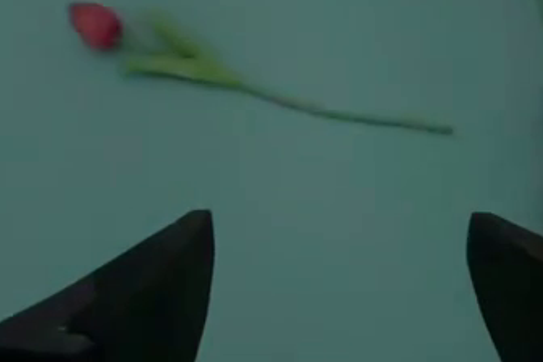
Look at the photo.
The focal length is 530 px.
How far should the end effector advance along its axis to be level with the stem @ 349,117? 31.5 centimetres
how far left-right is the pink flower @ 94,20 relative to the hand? left: 18.2 centimetres
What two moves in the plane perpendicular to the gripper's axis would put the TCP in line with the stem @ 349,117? right: 2.9 centimetres and down: 6.8 centimetres
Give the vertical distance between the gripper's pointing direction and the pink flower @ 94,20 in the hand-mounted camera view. up: 0.7 centimetres
